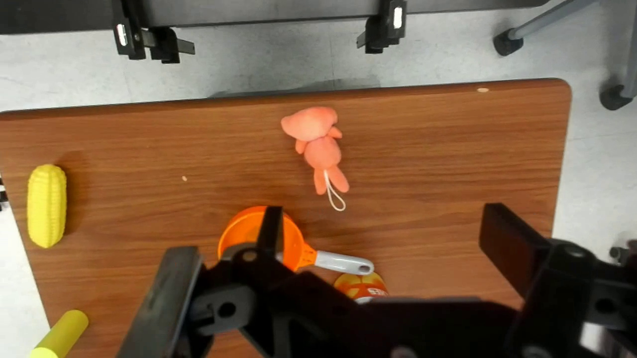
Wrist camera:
1. How far is the surface at [501, 164] from where the picture was taken (m)? Just the number.
0.391
2. Roughly how far is the surface at [473, 159] from the pan @ [294, 243] in the actual scene (m)? Just the number.
0.210
3. Which lies at a shorter distance from the camera: the toy @ [323, 151] or the surface at [492, 272]?
toy @ [323, 151]
4. What's the distance from my viewpoint to the pan @ [294, 243] (m)? Just the number.
0.392
5. Based on this photo, what's the distance between the surface at [328, 215] and the toy @ [323, 151] (m)? Just the number.
0.090
6. Determine the distance from the surface at [434, 162] to the surface at [257, 124]. Report lengths in m. Just the number.
0.190
